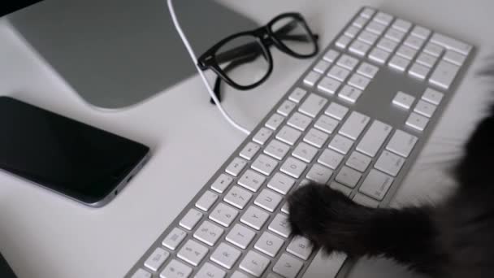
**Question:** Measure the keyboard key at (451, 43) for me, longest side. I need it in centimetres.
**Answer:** 3.6 cm or so.

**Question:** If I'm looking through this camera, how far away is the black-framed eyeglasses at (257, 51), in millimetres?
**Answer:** The depth is 667 mm.

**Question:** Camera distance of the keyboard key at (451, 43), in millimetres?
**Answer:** Maybe 664 mm.

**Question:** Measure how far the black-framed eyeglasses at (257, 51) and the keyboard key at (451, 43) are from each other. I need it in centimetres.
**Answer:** I get 17.1 cm.

